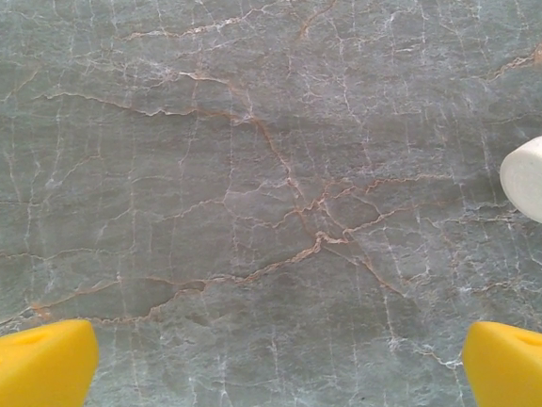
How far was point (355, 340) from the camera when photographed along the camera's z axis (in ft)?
0.510

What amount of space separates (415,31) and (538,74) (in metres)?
0.065

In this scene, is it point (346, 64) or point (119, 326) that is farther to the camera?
point (346, 64)

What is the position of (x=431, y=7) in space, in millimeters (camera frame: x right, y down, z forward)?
(84, -102, 190)

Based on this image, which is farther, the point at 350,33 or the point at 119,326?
the point at 350,33

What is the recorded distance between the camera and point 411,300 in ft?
0.522

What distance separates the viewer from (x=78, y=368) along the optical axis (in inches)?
3.47

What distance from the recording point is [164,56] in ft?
0.597

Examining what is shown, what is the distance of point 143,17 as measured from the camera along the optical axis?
0.186 meters

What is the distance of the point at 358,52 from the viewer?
0.604 ft

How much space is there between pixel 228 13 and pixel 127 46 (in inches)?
2.09

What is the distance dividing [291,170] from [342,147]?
27mm

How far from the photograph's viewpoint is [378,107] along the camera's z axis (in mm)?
178

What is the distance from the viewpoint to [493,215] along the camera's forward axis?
168 millimetres

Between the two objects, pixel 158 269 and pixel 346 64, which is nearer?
pixel 158 269

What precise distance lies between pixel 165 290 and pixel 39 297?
5.3 centimetres

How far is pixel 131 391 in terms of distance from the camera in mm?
150

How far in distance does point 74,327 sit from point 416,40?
0.630 feet

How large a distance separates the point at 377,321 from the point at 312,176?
6.9 centimetres

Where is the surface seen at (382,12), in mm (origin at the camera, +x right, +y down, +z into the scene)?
(58, -99, 189)

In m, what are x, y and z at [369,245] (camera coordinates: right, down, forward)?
(0.044, 0.019, 0.164)
